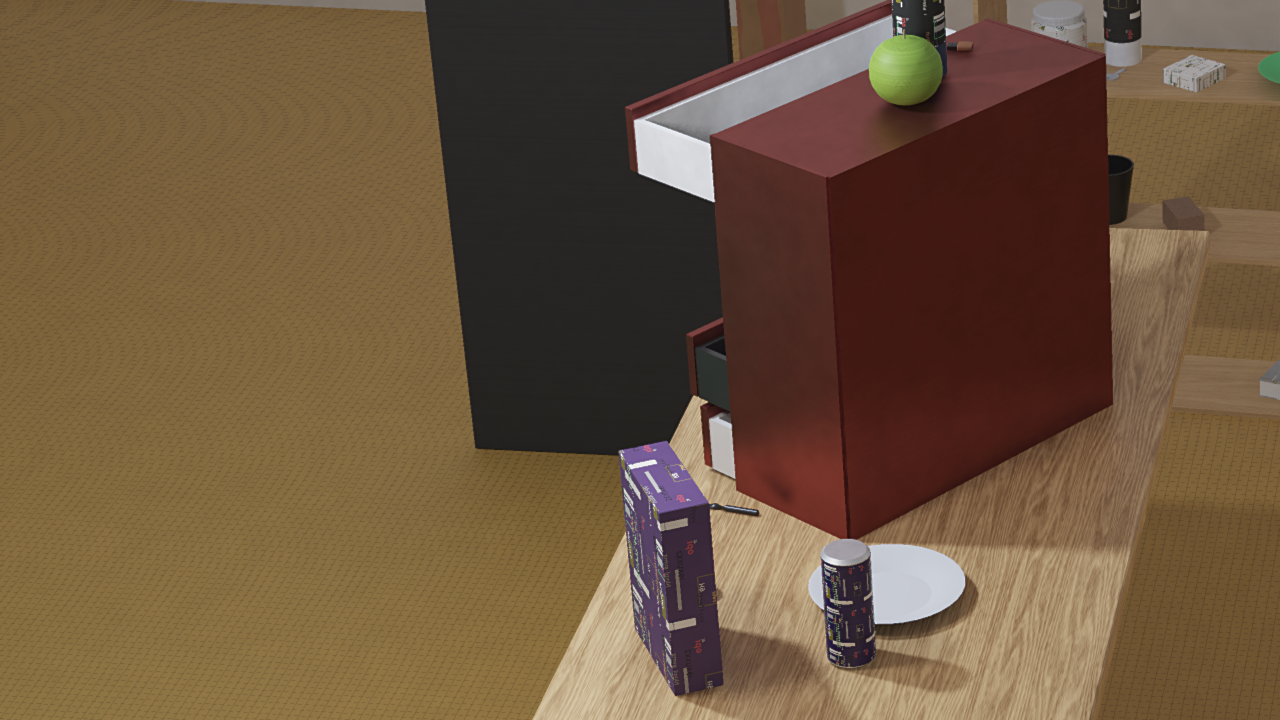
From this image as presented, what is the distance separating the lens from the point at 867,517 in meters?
3.986

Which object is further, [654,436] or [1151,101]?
[1151,101]

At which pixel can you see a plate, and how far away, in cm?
[906,583], 388.0 cm

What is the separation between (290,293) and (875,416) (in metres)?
2.674

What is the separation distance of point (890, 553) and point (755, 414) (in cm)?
23.8

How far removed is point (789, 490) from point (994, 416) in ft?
0.858

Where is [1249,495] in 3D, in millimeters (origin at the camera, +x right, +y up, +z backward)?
(956, -213, -5497)

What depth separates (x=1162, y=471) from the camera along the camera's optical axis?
5.589m

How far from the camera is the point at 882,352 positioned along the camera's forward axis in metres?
3.920

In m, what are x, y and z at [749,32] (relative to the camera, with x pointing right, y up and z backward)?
(0.215, 0.643, -6.886)

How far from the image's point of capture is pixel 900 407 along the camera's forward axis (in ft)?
13.019

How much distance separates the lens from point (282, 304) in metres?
6.412

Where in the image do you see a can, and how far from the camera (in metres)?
(848, 603), 3.696 metres

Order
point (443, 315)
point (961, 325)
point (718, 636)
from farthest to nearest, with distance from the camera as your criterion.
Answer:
point (443, 315) > point (961, 325) > point (718, 636)

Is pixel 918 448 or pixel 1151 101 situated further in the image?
pixel 1151 101

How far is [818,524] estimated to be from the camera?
13.159 feet

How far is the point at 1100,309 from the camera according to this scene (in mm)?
4159

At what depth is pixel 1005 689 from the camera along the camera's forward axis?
3.677 meters

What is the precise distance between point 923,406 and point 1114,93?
1.679 m
